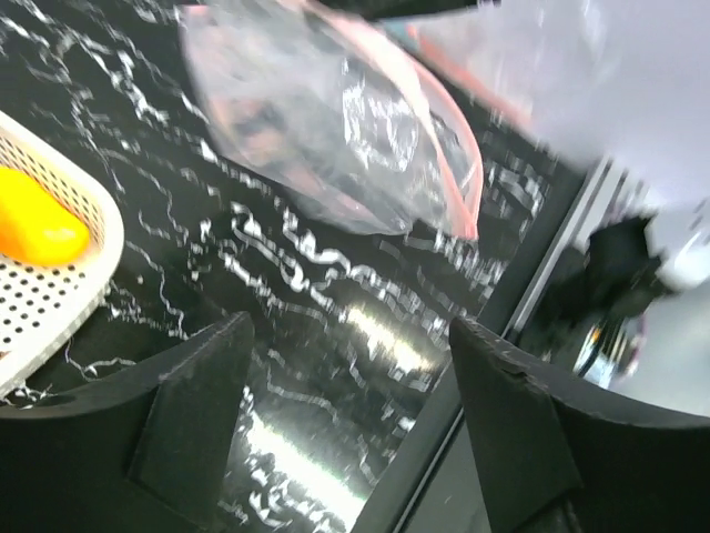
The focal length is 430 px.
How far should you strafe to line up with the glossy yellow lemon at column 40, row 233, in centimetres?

left: 25.4 centimetres

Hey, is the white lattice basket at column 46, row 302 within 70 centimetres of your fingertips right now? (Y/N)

Y

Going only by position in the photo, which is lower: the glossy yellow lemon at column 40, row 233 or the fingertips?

the fingertips

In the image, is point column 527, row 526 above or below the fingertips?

below

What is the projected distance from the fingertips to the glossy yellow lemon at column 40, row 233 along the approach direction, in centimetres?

approx. 16.2 centimetres

